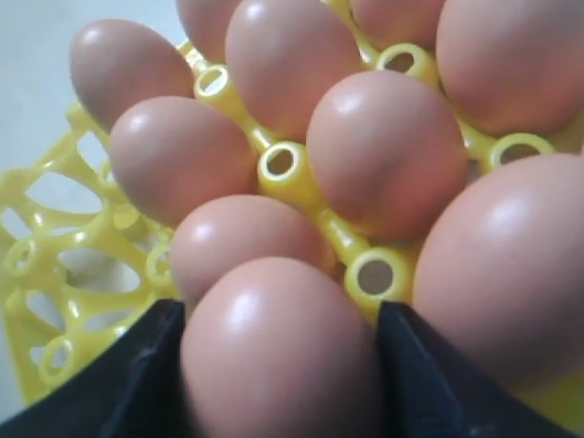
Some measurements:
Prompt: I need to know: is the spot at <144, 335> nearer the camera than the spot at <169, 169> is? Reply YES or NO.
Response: YES.

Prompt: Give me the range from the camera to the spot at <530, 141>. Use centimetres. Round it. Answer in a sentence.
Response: Its depth is about 14 cm.

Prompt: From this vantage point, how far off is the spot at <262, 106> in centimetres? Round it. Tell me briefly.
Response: Maybe 17 cm.

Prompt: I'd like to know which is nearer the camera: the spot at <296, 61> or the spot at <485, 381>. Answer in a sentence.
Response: It's the spot at <485, 381>.

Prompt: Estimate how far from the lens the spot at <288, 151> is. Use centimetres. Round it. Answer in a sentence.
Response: That's 17 cm.

